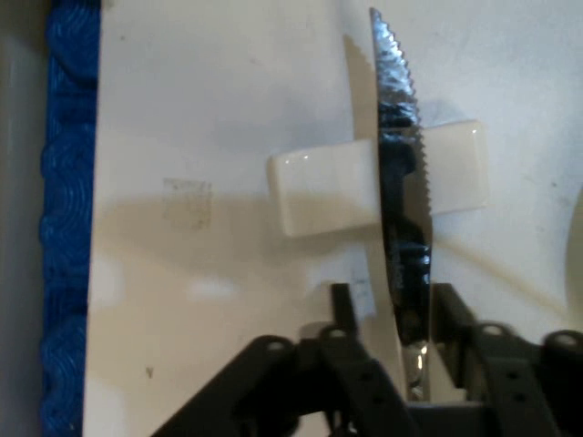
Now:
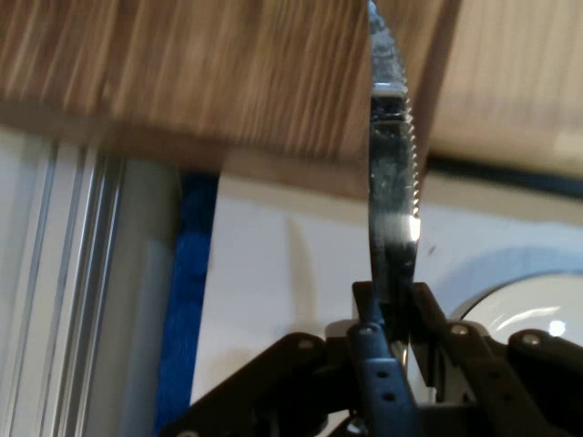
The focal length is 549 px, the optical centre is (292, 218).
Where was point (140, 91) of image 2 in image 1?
out of view
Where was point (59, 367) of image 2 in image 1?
out of view
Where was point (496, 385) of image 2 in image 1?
on the gripper
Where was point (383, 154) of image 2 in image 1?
moved
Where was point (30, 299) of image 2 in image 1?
out of view
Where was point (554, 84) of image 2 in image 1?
out of view
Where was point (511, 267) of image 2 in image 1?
out of view
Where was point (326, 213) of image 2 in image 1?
out of view
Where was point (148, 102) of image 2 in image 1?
out of view
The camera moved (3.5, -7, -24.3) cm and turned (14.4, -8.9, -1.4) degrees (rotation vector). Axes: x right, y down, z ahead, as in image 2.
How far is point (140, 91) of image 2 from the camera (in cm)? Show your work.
Same point in image 1: out of view, so can't triangulate
Depth by eye ≈ 36.0 cm
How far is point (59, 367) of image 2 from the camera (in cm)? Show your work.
Same point in image 1: out of view, so can't triangulate
Depth by eye ≈ 51.5 cm
